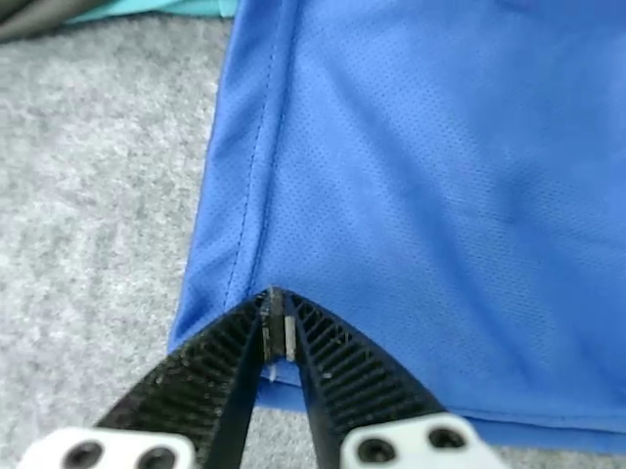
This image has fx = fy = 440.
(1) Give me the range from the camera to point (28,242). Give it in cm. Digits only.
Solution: 13.1
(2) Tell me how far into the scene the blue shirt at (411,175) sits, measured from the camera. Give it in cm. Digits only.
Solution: 13.4
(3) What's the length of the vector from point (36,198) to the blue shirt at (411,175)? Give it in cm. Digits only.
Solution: 11.1
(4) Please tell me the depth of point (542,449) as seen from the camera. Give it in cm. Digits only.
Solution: 14.1
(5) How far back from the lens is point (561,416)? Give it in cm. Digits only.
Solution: 13.7
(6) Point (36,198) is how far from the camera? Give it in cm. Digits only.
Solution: 13.0
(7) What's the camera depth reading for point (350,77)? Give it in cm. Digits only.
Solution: 13.2
